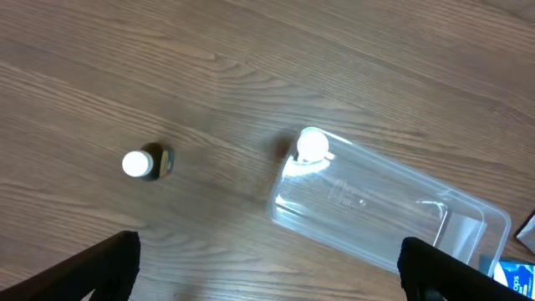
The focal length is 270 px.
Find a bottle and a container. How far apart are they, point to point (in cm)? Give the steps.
Bottle: pixel (147, 162), depth ≈ 31.2 cm
Container: pixel (354, 199), depth ≈ 45.1 cm
Gap in the image plane ≈ 28.9 cm
Depth gap = 45.1 − 31.2 = 13.9 cm
Distance = √(gap in the image plane² + depth gap²) = √(28.9² + 13.9²) = 32.1 cm
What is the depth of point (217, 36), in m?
0.431
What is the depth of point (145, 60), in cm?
42.0
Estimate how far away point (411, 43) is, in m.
0.462
